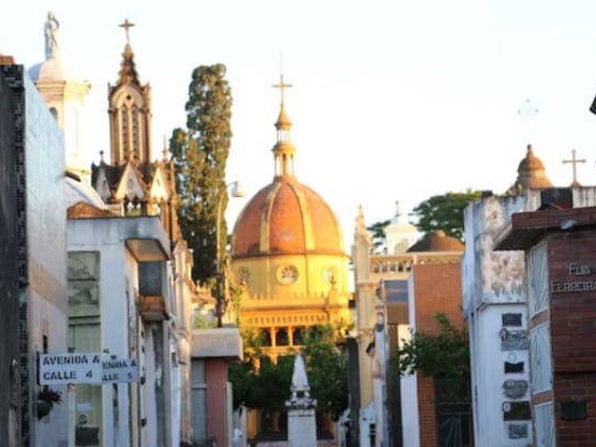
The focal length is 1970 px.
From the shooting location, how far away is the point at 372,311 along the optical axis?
76.4 m

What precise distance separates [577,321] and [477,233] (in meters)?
9.72

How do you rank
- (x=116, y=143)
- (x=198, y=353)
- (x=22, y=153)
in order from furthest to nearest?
(x=116, y=143) > (x=198, y=353) > (x=22, y=153)

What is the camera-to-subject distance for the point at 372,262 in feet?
256

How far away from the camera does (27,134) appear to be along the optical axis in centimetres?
2011

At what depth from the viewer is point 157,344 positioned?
39.3 metres

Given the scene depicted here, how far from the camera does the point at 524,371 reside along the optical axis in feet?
106

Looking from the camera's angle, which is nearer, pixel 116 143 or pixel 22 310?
pixel 22 310

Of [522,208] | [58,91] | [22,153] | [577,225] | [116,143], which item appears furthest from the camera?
[116,143]

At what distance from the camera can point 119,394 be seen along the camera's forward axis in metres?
31.6

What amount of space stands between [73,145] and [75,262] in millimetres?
13903

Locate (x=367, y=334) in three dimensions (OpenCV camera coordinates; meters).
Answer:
(2.53, 4.07, 72.13)

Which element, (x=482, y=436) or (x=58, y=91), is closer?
(x=482, y=436)

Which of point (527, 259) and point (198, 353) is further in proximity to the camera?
point (198, 353)

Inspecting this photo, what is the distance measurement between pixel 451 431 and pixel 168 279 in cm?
776

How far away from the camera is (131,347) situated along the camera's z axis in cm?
3266

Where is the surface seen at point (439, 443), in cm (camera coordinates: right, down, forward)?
(276, 428, 3847)

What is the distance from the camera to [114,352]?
3113 centimetres

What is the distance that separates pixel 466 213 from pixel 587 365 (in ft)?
37.2

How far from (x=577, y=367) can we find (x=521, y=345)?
938 centimetres

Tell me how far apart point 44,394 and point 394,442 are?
27.8 metres

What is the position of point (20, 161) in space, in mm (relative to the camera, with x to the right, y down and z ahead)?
(-2746, -609, 19466)

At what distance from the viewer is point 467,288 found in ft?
115
